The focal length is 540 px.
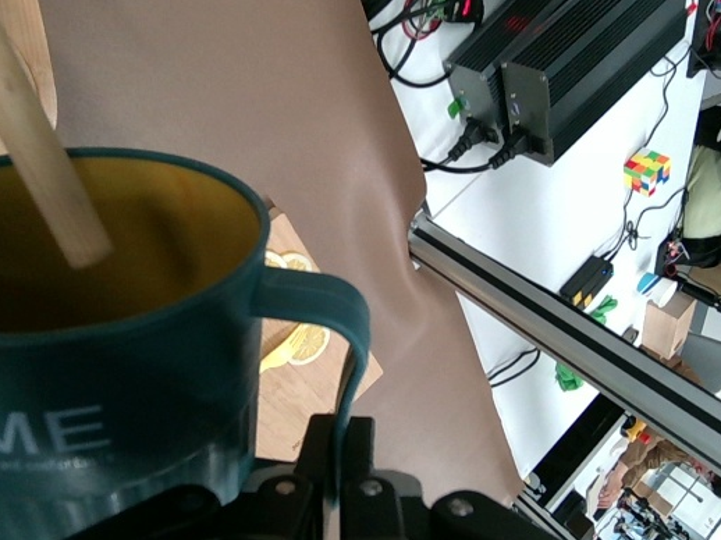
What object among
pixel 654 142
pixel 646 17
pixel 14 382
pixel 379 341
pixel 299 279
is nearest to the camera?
pixel 14 382

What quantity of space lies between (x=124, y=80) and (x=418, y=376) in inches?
23.97

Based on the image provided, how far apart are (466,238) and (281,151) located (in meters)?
0.364

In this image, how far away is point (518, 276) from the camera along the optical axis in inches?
22.26

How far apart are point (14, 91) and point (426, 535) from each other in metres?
0.133

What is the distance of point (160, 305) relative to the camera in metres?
0.171

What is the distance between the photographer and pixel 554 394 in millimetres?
1368

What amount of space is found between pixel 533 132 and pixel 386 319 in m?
0.286

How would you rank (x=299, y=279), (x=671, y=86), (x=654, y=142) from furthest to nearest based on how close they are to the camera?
(x=654, y=142)
(x=671, y=86)
(x=299, y=279)

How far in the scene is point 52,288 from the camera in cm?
16.4

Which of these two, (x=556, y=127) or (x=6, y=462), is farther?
(x=556, y=127)

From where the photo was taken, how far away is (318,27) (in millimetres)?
437

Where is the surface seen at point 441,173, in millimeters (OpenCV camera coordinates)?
(99, -117, 650)

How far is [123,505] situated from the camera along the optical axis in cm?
11.6

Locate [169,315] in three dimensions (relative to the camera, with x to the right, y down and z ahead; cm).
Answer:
(-3.5, 0.8, 9.9)

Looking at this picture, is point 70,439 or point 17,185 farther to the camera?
point 17,185

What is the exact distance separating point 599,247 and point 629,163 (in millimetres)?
189

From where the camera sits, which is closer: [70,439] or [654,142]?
[70,439]

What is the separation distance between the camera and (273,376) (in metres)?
0.590

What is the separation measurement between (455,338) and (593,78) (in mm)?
453

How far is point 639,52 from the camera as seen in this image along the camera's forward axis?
56.6cm

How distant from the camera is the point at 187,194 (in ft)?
0.498

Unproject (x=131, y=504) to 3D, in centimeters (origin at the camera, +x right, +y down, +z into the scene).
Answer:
(-4.9, 5.0, 11.6)
